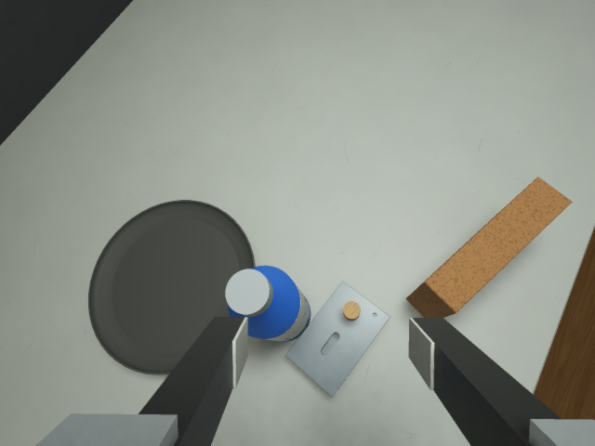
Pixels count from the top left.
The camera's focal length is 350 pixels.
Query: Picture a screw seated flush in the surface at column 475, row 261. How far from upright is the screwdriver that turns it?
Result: 0 degrees
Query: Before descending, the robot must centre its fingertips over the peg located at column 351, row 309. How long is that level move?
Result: 3.4 cm
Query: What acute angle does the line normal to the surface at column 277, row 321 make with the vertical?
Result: 63 degrees
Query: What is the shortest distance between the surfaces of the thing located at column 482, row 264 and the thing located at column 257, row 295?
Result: 9.8 cm
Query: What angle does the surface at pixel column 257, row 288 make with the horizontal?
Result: 0 degrees
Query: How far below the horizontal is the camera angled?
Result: 68 degrees
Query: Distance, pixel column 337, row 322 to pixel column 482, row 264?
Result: 14.4 cm
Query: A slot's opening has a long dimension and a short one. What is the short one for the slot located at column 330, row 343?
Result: 0.8 cm
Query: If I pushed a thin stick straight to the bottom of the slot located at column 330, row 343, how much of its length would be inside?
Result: 1.3 cm
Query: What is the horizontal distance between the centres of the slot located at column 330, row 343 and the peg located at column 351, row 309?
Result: 3.7 cm
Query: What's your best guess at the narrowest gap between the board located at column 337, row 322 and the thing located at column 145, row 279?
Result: 5.5 cm
